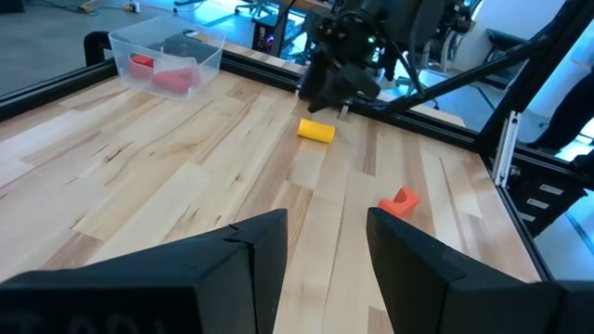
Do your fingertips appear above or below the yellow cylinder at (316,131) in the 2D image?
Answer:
below
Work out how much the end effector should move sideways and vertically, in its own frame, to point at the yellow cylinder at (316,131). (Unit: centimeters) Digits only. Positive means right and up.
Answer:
1.7, -5.9
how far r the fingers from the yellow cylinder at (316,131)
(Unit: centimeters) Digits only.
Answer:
41.6
